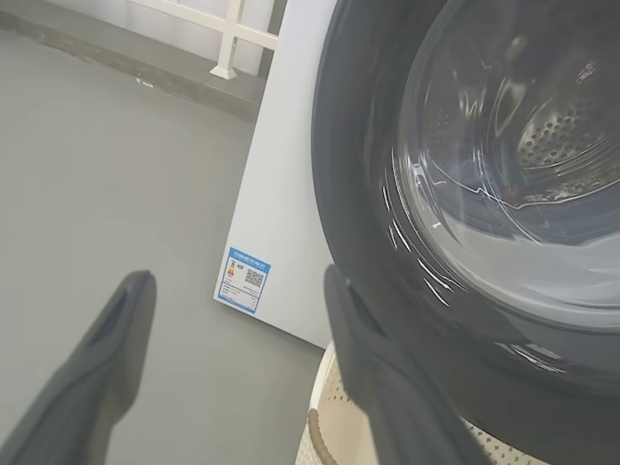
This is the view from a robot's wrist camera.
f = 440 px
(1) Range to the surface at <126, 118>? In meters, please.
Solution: Approximately 1.042 m.
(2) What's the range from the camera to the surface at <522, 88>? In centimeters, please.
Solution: Close to 46.1 cm.
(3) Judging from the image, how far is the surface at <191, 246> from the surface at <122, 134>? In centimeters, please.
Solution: They're about 41.4 cm apart.
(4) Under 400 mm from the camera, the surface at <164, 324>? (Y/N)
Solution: N
